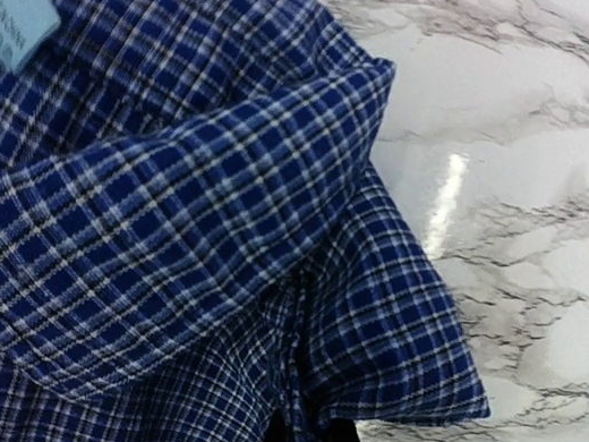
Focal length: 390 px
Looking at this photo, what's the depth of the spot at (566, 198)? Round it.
0.17 m.

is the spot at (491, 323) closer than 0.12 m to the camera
No.

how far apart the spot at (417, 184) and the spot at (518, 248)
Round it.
0.06 m.

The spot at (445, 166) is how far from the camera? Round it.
0.19 m.

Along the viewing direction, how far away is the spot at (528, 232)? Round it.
0.17 m.

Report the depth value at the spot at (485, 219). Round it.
0.18 m.

